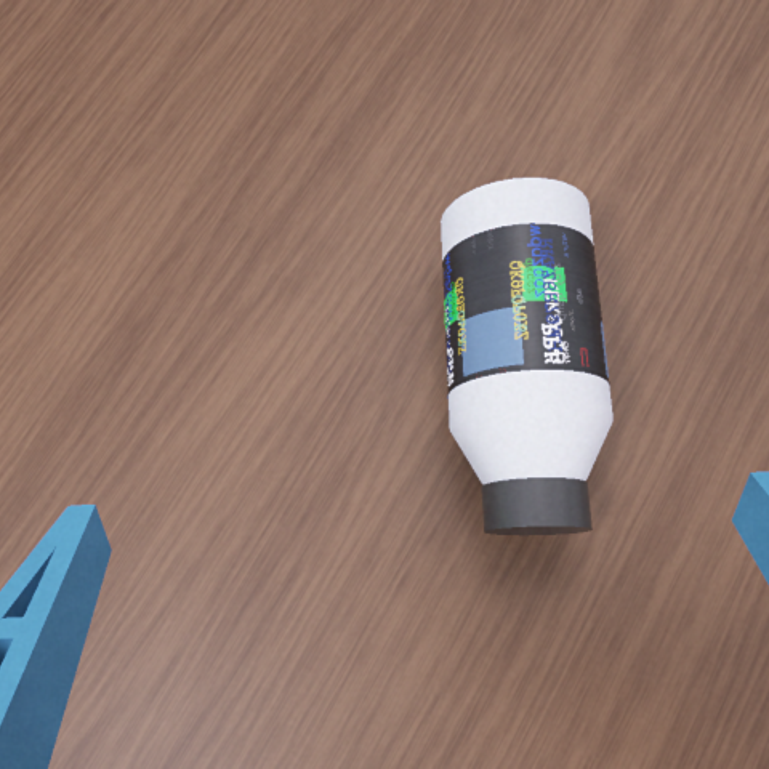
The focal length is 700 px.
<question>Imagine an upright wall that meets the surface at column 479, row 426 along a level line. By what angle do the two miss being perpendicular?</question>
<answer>53°.</answer>
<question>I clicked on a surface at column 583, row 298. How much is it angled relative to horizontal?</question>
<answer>42°.</answer>
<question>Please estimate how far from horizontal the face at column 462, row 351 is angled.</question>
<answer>56°.</answer>
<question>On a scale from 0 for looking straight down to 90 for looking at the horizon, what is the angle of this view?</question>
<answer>17°.</answer>
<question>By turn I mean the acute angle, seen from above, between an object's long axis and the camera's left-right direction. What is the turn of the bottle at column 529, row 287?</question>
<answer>89°.</answer>
